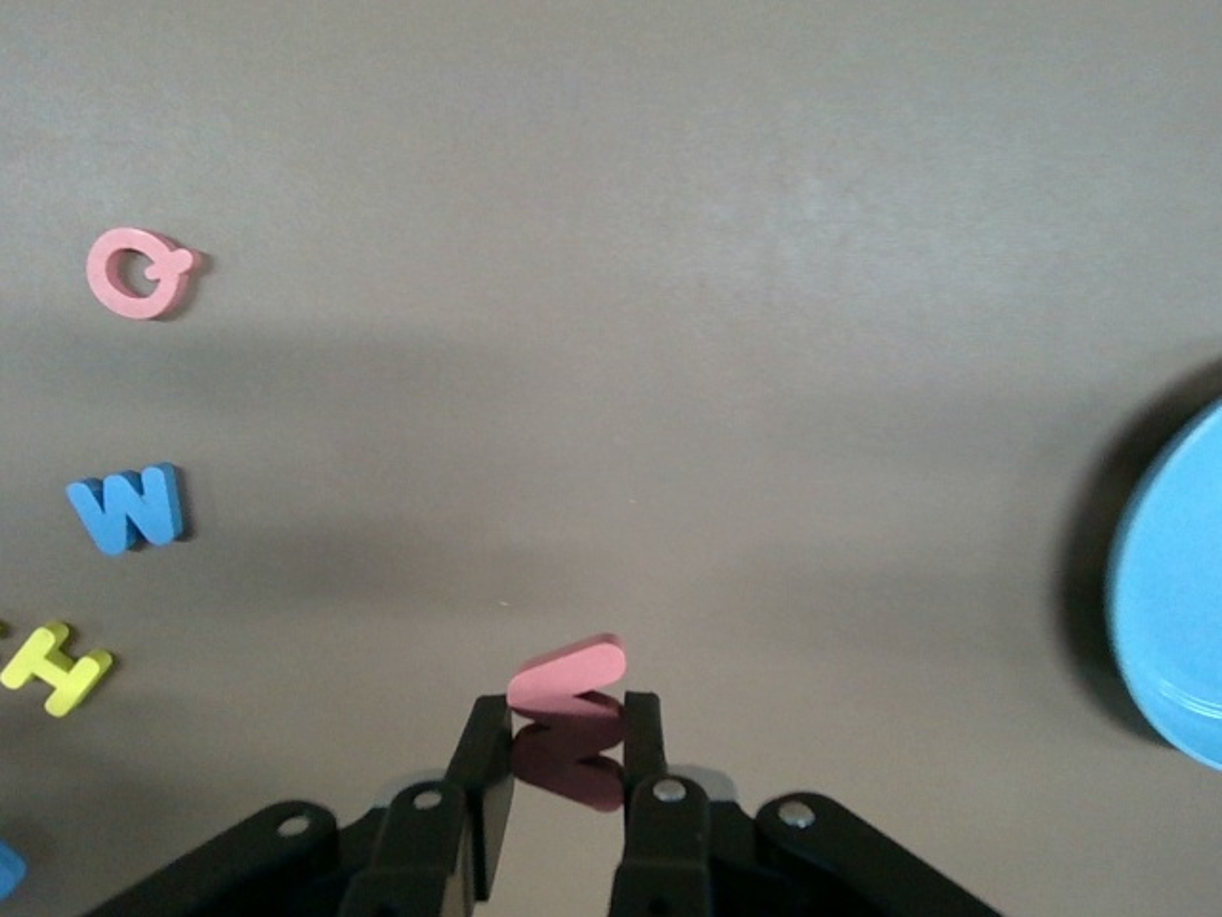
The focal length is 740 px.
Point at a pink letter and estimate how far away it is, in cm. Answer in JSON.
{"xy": [566, 675], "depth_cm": 15.2}
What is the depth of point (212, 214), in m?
0.273
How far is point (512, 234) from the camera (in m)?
0.282
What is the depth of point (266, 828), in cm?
10.7
